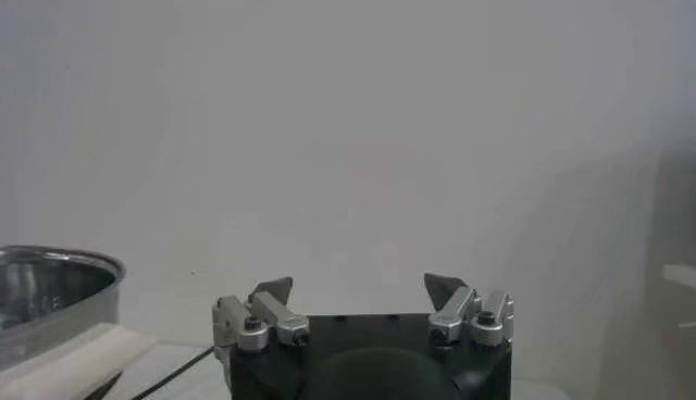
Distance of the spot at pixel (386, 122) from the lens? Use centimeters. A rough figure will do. 60 cm
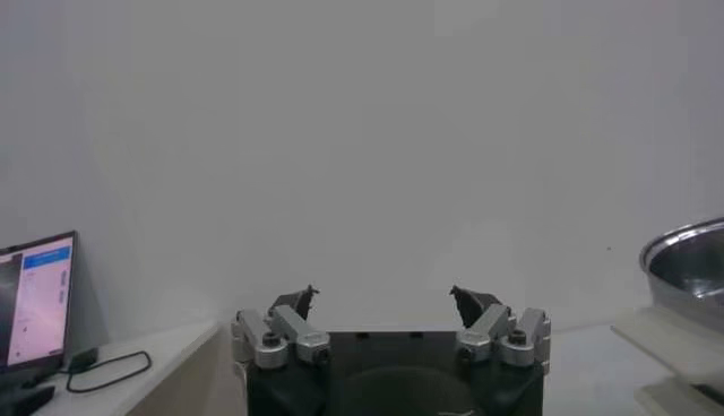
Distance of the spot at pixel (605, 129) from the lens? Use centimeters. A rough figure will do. 60 cm
